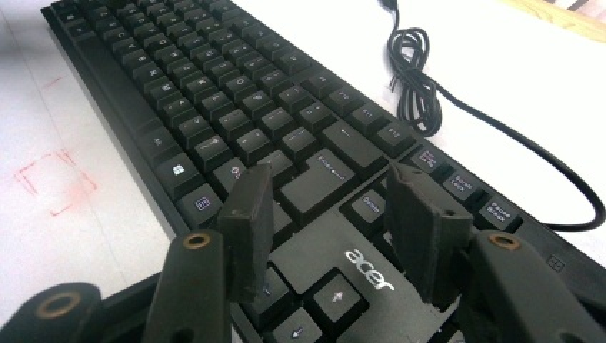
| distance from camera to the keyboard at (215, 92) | 0.184 meters. |
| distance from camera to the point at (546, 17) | 0.311 meters. |
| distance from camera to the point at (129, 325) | 0.060 meters. |
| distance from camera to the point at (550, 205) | 0.165 meters. |
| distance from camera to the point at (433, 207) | 0.073 meters. |
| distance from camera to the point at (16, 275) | 0.137 meters. |
